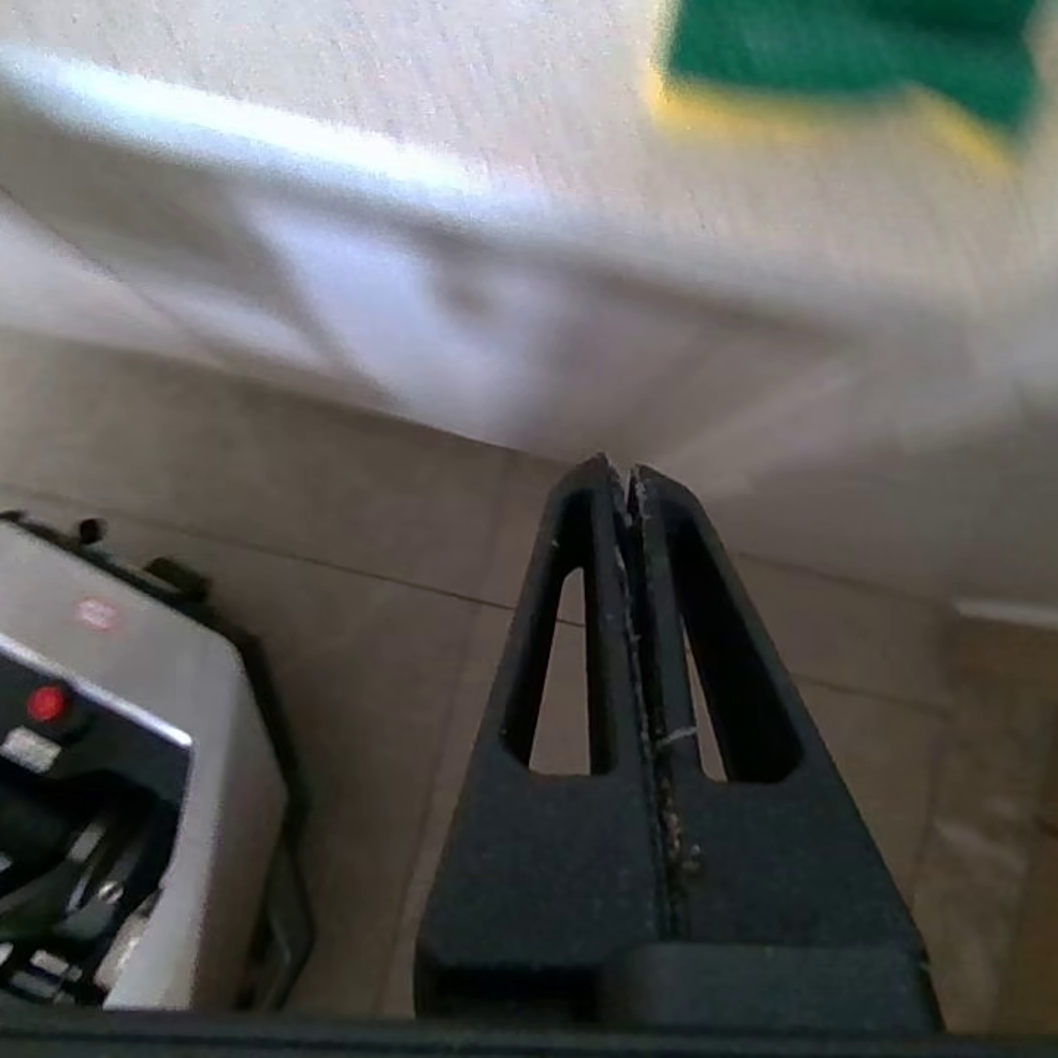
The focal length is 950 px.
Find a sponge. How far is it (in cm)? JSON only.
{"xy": [853, 60], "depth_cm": 25.5}
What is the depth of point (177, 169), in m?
0.291
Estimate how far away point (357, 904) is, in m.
1.033
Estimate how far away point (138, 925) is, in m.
0.864
